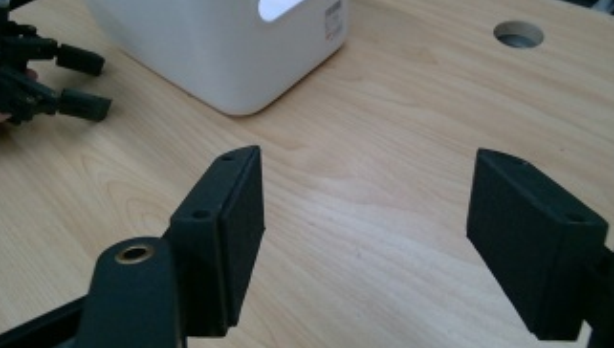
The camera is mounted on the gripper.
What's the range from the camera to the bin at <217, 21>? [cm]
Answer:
~29.2 cm
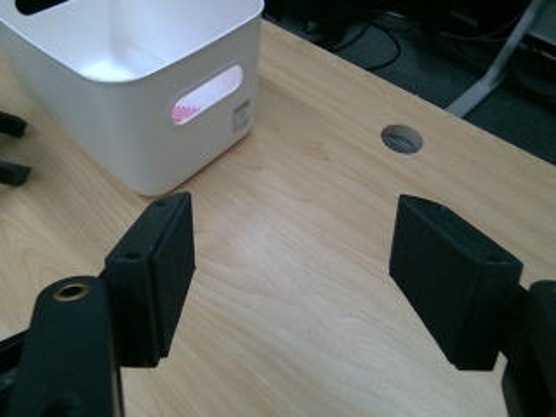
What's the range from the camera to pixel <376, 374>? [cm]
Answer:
~29.7 cm
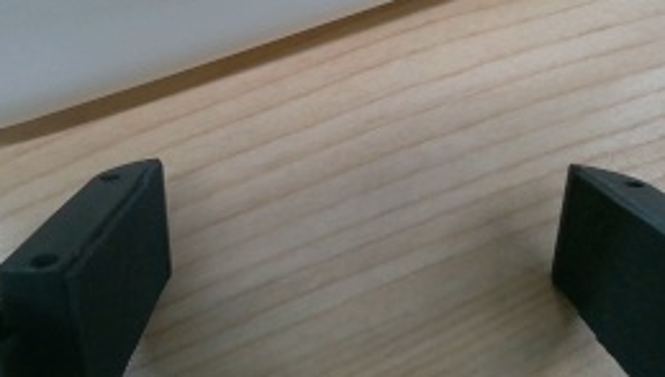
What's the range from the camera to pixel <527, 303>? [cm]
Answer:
~10.6 cm
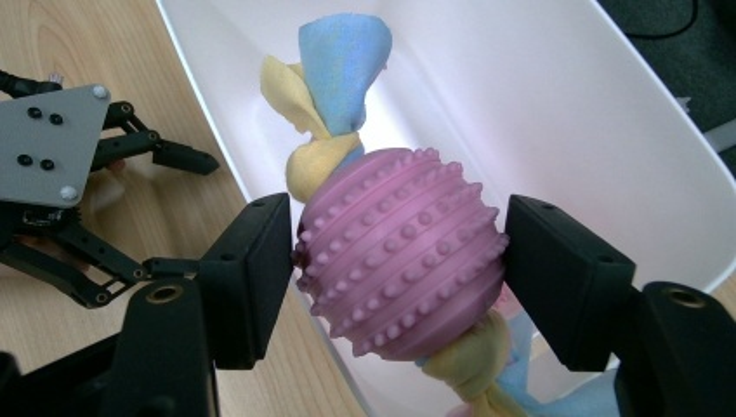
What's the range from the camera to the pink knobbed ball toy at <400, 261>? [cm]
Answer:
~8.1 cm
